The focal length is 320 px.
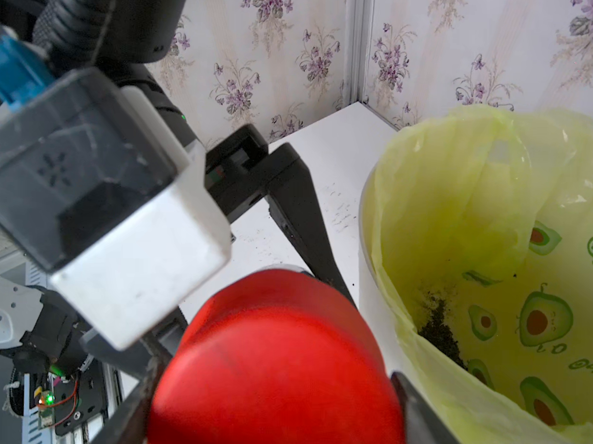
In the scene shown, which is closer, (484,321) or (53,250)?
(53,250)

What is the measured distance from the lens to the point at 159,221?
2.46 inches

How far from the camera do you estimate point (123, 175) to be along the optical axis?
0.059 m

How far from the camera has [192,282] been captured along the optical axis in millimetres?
68

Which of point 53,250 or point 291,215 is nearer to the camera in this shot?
point 53,250

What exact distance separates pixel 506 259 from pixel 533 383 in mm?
118

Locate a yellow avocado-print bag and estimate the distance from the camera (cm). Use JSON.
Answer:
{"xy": [558, 269], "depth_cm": 35.6}

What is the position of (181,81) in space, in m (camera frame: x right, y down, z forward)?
(-0.237, -0.270, 0.633)

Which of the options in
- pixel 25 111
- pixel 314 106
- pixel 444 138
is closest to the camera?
pixel 25 111

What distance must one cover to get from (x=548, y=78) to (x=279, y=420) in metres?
0.615

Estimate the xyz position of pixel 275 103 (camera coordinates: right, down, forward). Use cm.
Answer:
(-5.4, -27.6, 78.4)

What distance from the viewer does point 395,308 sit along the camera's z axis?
21.7 centimetres

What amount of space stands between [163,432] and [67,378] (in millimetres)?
544

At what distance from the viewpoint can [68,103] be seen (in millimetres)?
54

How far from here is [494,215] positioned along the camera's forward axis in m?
0.361

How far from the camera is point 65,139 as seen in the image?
0.179 feet

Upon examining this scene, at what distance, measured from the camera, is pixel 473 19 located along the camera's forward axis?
546 mm

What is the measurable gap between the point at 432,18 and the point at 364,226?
0.541 meters
